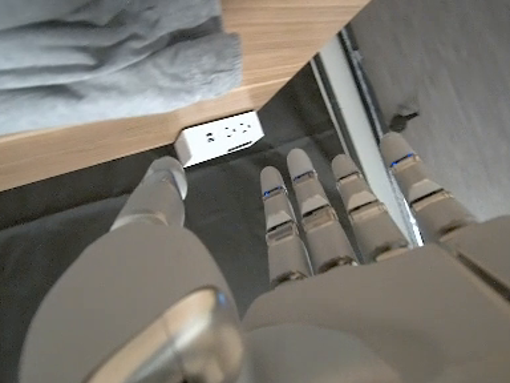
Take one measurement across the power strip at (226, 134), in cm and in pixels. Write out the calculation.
Actual size ~ 14.9 cm
Opposite edges: (177, 150), (261, 124)
Apparent size = sqrt((261 - 177)**2 + (150 - 124)**2) = 88 px
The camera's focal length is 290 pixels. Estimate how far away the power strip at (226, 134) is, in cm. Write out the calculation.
Depth = focal length * actual size / apparent size = 290 * 14.9 / 88 = 49.1 cm
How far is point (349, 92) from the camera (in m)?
1.551
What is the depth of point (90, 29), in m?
0.157
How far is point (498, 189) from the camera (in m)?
1.345
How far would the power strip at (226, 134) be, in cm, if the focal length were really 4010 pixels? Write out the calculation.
Depth = focal length * actual size / apparent size = 4010 * 14.9 / 88 = 679.0 cm
